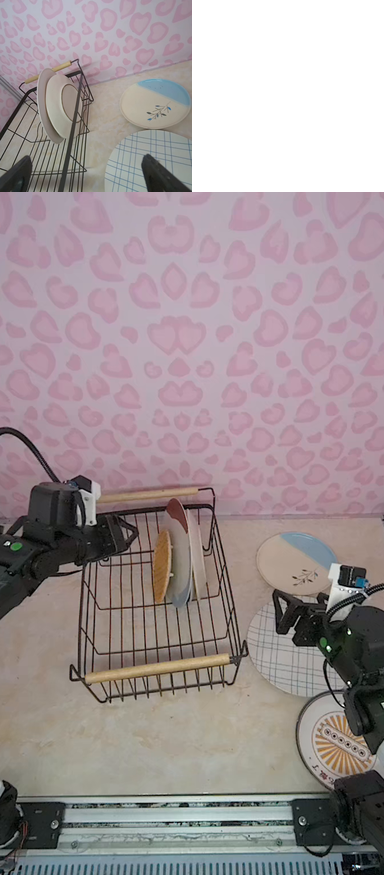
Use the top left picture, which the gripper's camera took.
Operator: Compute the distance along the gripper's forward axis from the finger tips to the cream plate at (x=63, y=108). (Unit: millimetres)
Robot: 231 millimetres.
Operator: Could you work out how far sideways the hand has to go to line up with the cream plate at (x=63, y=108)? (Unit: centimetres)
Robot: Left by 6.4 centimetres.
